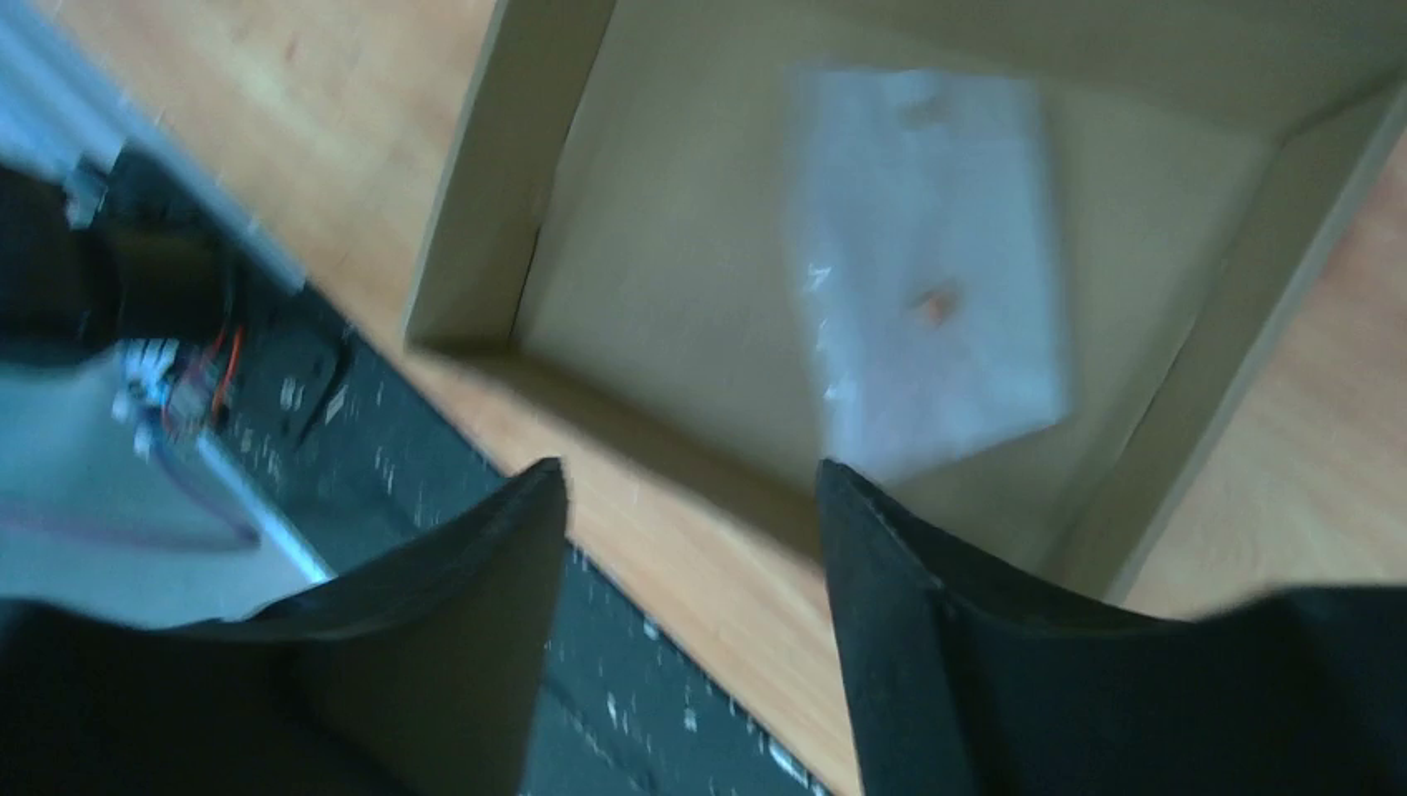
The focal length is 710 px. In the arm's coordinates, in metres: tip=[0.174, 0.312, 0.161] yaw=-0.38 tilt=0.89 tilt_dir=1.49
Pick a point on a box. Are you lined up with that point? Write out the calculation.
Box: at (608, 291)
Going straight down, the gripper lands at: (812, 423)
Offset right in the picture ≈ -0.090 m
Offset up in the picture ≈ 0.056 m
Picture right, in the arm's axes = (cos(yaw), sin(yaw)) = (cos(-0.38), sin(-0.38)) = (0.929, -0.371)
Picture up, in the arm's axes = (-sin(yaw), cos(yaw)) = (0.371, 0.929)
Move = offset right × picture right + offset up × picture up = -0.090 × (0.929, -0.371) + 0.056 × (0.371, 0.929) = (-0.063, 0.085) m
New position = tip + move = (0.174, 0.312) + (-0.063, 0.085) = (0.111, 0.397) m
Length of the move = √((-0.063)² + 0.085²) = 0.106 m
Lined up (within 0.02 m)? 0.106 ≥ 0.02, so no
